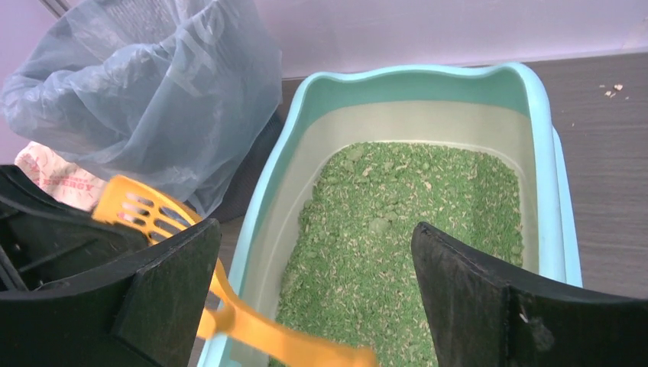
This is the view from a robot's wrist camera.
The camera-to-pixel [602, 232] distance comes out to 38 cm.
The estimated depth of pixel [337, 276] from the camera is 43 cm.
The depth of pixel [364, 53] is 64 cm.
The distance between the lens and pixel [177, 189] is 40 cm.
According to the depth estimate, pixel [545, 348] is 6 cm from the camera.
